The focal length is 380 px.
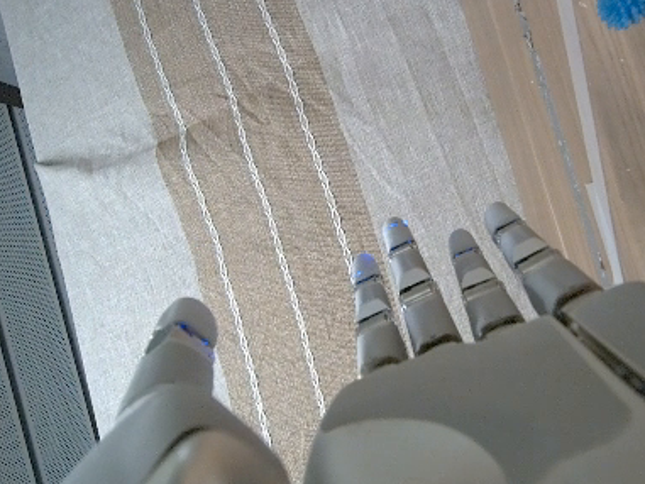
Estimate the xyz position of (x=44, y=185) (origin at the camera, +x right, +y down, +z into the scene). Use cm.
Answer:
(-50.9, -9.7, 82.0)

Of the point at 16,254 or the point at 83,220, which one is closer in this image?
the point at 83,220

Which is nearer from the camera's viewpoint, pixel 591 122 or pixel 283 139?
pixel 591 122

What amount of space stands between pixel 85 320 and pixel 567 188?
0.827m

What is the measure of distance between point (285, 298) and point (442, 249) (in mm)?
268

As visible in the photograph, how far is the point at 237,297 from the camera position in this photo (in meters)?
0.672

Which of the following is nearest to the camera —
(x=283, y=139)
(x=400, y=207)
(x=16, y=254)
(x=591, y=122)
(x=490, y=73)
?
(x=591, y=122)

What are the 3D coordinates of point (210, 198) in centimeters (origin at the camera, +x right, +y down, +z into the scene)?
(-18.2, -6.7, 68.9)

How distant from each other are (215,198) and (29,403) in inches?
45.44

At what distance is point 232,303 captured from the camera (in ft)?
2.217

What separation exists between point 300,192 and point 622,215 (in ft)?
1.588

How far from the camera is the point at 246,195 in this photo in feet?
2.182

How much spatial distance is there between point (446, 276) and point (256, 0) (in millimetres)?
526

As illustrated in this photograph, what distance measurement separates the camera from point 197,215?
699 mm

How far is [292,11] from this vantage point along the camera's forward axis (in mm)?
645

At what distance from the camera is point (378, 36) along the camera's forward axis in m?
0.591

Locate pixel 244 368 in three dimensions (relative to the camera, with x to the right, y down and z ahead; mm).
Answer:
(-124, 196, 666)

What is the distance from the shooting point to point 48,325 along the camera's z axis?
152.0cm

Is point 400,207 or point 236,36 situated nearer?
point 400,207

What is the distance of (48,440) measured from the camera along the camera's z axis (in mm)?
1396

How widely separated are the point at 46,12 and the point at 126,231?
0.433m

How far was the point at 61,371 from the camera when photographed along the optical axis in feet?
4.930

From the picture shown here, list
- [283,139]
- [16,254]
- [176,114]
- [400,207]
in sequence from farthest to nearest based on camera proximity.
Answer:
[16,254] > [176,114] > [283,139] > [400,207]
